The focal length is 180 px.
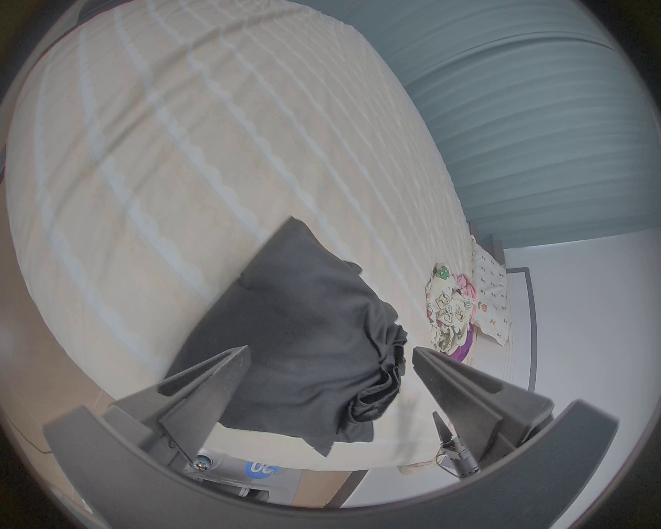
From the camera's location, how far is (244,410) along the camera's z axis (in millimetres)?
131

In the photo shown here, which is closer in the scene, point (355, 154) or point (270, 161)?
point (270, 161)

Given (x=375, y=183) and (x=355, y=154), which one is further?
(x=375, y=183)

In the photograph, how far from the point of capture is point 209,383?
5.6 centimetres

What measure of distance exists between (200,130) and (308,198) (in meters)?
0.150

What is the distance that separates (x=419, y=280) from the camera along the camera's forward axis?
16.20 inches

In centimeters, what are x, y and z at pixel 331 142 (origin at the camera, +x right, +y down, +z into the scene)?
(0.2, -20.0, 25.8)

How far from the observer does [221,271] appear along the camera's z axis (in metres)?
0.148

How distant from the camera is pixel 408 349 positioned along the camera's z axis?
354 millimetres

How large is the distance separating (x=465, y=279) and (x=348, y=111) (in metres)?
0.660

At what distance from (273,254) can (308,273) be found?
0.044 metres

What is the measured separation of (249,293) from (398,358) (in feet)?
0.918

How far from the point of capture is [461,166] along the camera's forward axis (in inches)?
43.14

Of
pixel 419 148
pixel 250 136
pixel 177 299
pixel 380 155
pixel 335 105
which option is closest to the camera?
pixel 177 299

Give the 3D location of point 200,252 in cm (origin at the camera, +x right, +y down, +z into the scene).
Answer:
(-11.4, -1.0, 13.7)

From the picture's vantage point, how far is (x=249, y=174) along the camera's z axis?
172 mm

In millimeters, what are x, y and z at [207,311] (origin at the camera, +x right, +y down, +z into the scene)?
(-107, 41, 135)

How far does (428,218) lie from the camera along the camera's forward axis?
501 mm

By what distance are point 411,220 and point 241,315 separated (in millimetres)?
419

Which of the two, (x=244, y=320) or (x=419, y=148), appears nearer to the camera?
(x=244, y=320)

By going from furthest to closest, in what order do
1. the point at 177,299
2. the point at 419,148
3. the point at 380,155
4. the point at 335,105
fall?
the point at 419,148 → the point at 380,155 → the point at 335,105 → the point at 177,299

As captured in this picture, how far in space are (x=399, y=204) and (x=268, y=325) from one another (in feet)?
1.197

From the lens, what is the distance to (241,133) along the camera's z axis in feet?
0.542
